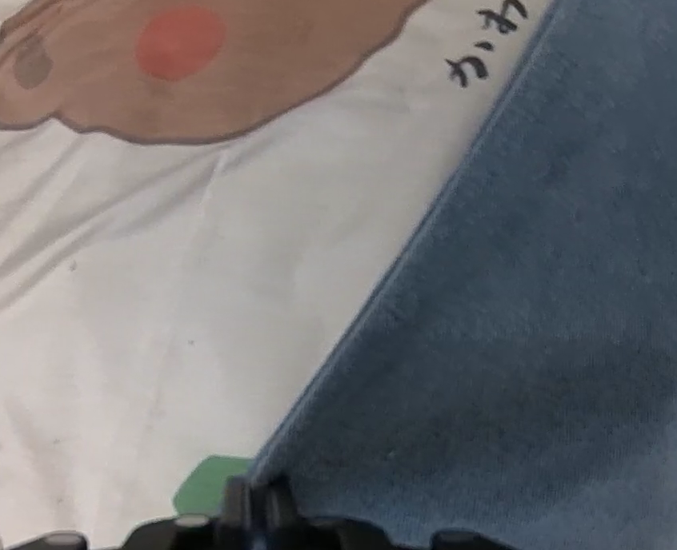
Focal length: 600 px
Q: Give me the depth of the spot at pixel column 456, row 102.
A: 20.6 centimeters
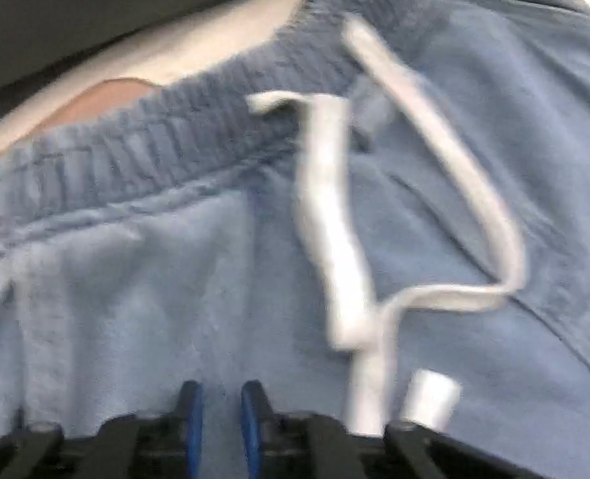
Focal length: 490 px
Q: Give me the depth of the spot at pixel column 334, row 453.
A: 8.4 centimeters
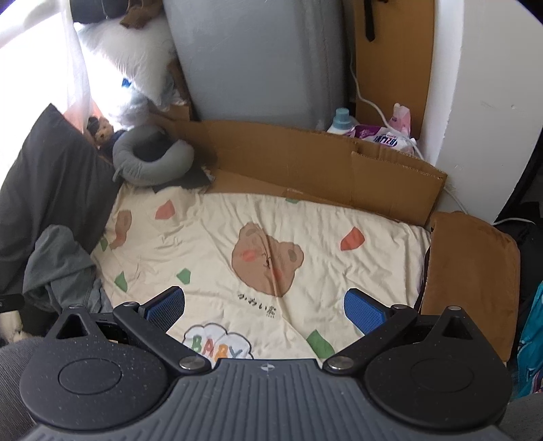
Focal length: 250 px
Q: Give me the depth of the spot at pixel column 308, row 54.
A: 51.9 centimeters
